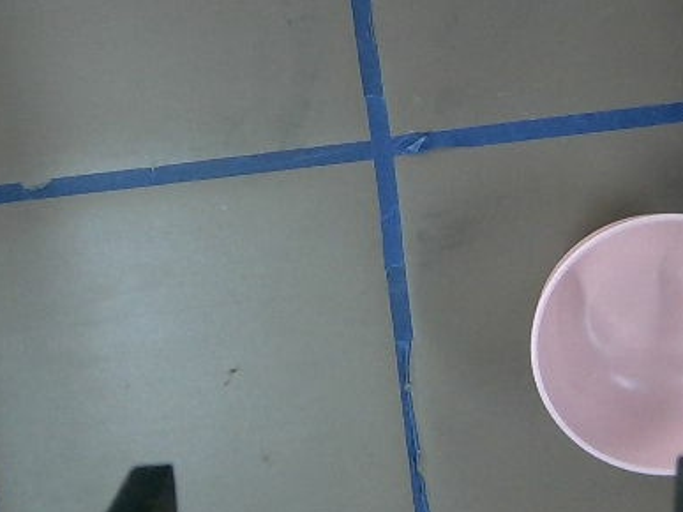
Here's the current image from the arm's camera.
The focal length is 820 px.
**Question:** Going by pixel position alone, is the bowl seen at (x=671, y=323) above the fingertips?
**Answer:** yes

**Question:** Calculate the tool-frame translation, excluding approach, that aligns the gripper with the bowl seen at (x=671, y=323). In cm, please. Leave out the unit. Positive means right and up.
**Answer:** [13.9, -3.6]

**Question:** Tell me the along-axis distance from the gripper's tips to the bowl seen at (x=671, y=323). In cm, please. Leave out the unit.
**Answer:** 24.3

